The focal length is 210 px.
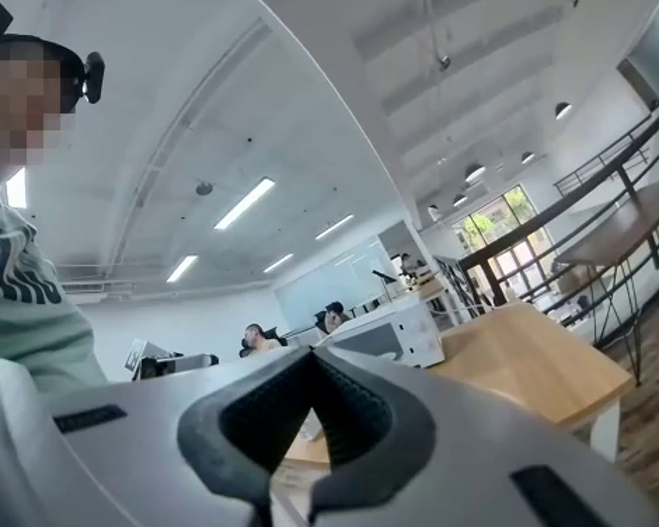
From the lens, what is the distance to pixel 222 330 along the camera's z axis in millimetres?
5191

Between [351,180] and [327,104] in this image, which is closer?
[327,104]

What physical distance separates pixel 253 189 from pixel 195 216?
198.3 centimetres

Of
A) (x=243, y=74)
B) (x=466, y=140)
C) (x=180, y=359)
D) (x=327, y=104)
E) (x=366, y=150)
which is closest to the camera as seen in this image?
(x=180, y=359)

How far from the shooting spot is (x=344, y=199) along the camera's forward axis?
5.95m

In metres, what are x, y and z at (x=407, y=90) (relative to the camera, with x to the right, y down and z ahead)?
(1.393, -2.950, 2.899)

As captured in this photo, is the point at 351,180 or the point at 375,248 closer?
the point at 351,180

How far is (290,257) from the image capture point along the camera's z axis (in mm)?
6807

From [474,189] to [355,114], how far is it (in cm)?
692.8

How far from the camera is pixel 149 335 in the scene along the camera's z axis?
12.190ft

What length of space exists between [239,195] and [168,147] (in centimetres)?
179.3

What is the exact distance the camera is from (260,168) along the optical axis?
3.33m

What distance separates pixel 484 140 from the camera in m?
5.08

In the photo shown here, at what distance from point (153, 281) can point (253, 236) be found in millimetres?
2743

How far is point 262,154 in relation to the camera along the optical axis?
306.6 centimetres

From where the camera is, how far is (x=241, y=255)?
20.571 feet

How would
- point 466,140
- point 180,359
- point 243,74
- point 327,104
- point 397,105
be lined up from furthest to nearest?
point 466,140
point 397,105
point 327,104
point 243,74
point 180,359

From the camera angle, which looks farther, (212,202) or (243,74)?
(212,202)

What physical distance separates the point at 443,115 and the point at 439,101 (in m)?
0.58

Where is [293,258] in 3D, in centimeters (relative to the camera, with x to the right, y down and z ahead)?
(-116.7, -15.5, 686.2)

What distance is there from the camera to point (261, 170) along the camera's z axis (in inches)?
133.43

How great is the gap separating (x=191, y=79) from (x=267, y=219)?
3.83 m

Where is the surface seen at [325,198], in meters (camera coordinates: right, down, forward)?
(-0.084, -1.733, 5.469)
